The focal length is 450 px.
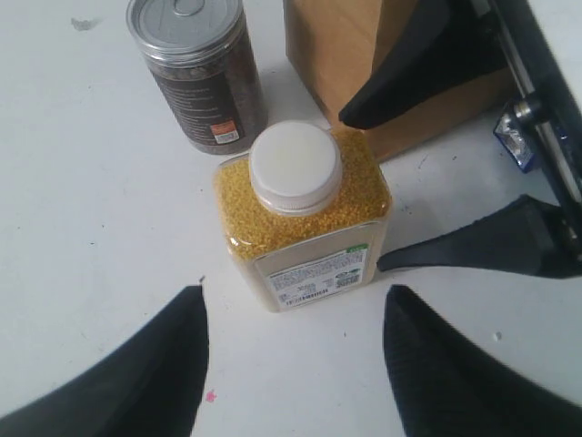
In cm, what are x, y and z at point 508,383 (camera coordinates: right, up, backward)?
(3.6, -3.0, -7.4)

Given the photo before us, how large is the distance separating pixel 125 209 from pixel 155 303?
0.08 m

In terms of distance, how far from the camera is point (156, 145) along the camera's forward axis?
38.9 cm

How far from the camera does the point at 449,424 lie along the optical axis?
7.5 centimetres

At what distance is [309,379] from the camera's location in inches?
11.54

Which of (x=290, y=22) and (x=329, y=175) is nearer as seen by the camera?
(x=329, y=175)

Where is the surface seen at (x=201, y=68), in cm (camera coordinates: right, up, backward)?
(-5.5, 8.1, -28.1)

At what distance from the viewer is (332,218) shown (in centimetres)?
19.0

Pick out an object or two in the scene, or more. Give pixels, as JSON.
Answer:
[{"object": "pull-ring can", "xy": [199, 74]}]

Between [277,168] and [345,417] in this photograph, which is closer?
[277,168]

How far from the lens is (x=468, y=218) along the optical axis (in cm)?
33.4

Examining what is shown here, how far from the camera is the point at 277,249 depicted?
7.89 inches

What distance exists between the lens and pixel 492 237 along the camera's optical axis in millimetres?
167

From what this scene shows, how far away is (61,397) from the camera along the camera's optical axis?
70mm

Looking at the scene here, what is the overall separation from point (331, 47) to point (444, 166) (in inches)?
5.49

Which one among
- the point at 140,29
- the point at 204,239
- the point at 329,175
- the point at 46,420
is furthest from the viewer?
the point at 204,239

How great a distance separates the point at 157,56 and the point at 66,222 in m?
0.17
